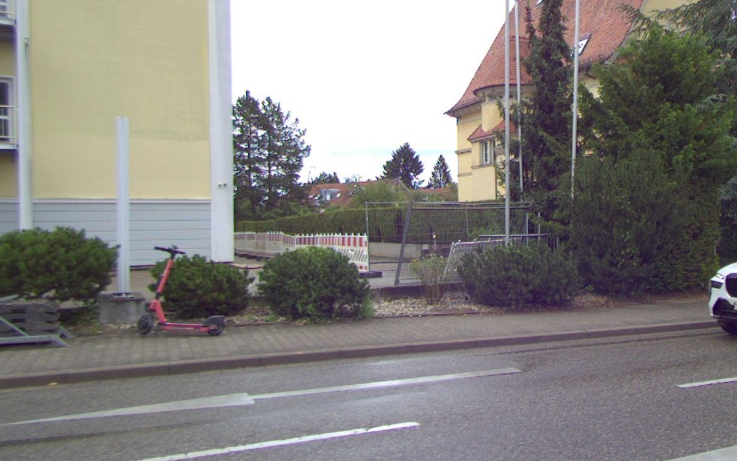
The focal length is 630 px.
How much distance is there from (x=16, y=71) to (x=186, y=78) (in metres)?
4.89

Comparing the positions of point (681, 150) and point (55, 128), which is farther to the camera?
point (55, 128)

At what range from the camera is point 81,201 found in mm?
20810

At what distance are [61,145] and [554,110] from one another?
48.1 ft

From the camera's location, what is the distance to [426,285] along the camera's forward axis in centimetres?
1203

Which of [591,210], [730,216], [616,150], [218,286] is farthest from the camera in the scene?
[730,216]

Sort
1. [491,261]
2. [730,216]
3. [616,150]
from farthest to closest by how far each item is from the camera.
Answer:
[730,216], [616,150], [491,261]

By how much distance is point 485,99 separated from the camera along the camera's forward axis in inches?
1332

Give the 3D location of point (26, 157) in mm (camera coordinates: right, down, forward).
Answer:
(-9828, -2060, 20212)

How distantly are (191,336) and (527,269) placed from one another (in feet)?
19.6

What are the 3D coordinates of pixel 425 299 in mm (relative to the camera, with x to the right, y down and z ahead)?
(1114, 1260, 12105)

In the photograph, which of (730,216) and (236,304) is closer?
(236,304)

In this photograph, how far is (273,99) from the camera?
218 ft

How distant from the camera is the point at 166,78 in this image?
21.6 meters

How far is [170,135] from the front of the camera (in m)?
21.7

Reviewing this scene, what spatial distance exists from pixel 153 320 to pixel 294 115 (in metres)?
57.0

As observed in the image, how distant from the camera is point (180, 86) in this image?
21814mm

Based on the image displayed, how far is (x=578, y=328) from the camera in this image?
9635mm

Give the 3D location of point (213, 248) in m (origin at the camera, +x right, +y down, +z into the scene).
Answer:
(-5.06, 0.56, 22.20)

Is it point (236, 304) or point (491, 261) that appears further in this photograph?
point (491, 261)

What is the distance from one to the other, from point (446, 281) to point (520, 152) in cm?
517

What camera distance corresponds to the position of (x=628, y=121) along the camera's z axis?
45.9 ft

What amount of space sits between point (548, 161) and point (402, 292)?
5921 mm
